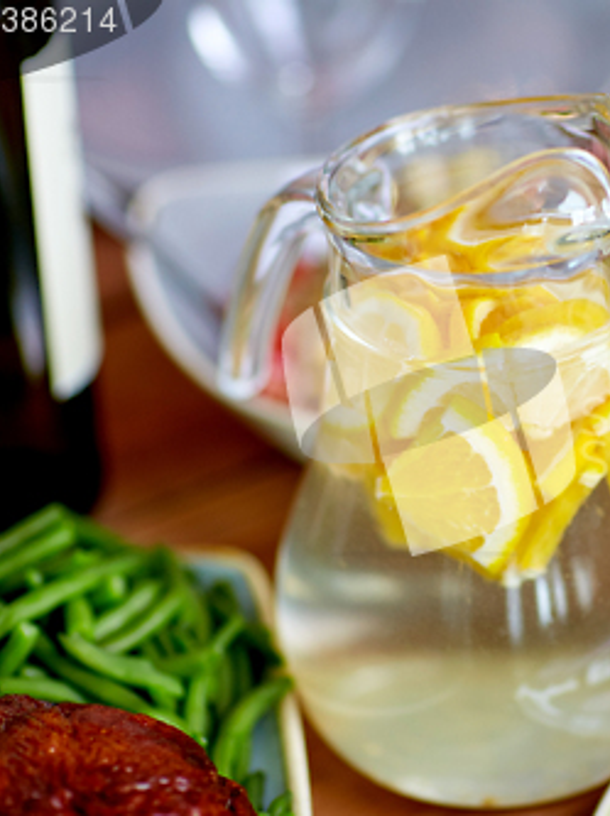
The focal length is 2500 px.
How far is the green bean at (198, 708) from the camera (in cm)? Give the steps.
Edge pixels: (202, 672), (200, 743)
Real span ≈ 2.4 cm
Span in the image = √((202 - 200)² + (743 - 672)²) = 71 px
Distance from the camera = focal length · real span / span in the image = 2500 · 2.4 / 71 = 84.5 cm
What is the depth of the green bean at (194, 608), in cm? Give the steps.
Edge pixels: (187, 581), (202, 643)
Real span ≈ 2.3 cm
Span in the image = √((202 - 187)² + (643 - 581)²) = 64 px
Distance from the camera = focal length · real span / span in the image = 2500 · 2.3 / 64 = 89.8 cm
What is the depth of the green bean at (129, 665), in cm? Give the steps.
Edge pixels: (61, 644), (182, 688)
Real span ≈ 4.3 cm
Span in the image = √((182 - 61)² + (688 - 644)²) = 129 px
Distance from the camera = focal length · real span / span in the image = 2500 · 4.3 / 129 = 83.3 cm
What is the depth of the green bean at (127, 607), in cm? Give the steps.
Edge pixels: (93, 638), (159, 582)
Real span ≈ 3.0 cm
Span in the image = √((159 - 93)² + (638 - 582)²) = 87 px
Distance from the camera = focal length · real span / span in the image = 2500 · 3.0 / 87 = 86.2 cm
